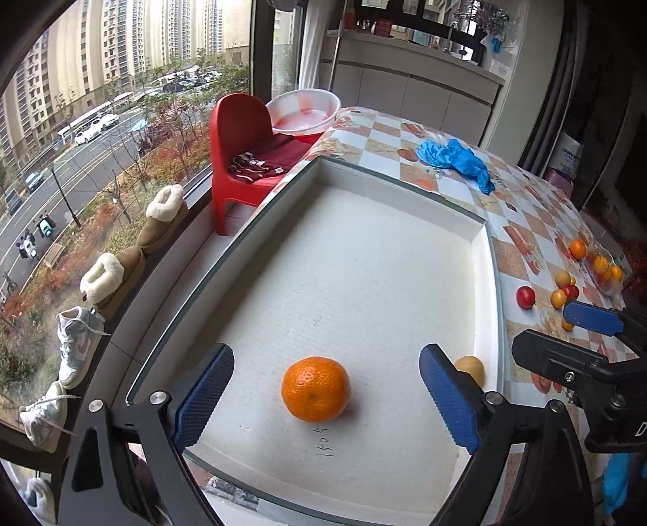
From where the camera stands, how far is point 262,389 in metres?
0.14

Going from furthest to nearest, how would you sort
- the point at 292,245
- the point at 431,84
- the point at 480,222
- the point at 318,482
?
1. the point at 431,84
2. the point at 480,222
3. the point at 292,245
4. the point at 318,482

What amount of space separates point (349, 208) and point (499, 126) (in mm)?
1567

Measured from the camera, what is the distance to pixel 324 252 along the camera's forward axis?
0.22m

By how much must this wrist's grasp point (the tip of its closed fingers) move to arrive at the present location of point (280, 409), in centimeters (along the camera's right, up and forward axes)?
(-2.8, -4.6, 0.4)

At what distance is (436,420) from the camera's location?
13.8 cm

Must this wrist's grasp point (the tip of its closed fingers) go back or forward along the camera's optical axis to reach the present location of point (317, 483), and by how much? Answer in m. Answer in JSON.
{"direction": "back", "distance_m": 0.022}

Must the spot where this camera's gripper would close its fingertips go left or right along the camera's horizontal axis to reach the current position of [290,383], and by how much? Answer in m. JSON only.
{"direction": "left", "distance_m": 0.018}

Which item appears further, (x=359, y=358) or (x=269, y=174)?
(x=269, y=174)

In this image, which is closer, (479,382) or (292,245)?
(479,382)

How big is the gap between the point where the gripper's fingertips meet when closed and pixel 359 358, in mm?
43

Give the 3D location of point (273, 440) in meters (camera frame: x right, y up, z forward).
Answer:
(-0.031, -0.096, 0.122)

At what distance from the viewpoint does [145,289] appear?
647 mm

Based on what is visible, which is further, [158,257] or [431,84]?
[431,84]

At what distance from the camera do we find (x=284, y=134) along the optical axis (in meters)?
0.93

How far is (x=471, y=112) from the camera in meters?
1.14

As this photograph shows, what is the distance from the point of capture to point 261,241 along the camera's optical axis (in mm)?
205

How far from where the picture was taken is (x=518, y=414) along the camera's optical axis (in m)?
0.05

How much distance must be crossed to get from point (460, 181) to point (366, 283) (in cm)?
30.9

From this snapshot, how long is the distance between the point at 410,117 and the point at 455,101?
13.19 inches

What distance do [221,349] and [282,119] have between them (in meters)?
1.35

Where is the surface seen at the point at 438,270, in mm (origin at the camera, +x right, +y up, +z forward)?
(108, 6, 223)

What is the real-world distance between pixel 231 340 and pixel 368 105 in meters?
1.69

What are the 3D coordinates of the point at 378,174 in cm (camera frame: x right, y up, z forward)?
(5.8, 11.3, 25.6)

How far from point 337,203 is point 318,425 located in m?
0.21

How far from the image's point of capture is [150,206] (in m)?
0.64

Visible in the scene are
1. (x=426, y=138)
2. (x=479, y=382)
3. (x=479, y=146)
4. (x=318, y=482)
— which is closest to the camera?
(x=318, y=482)
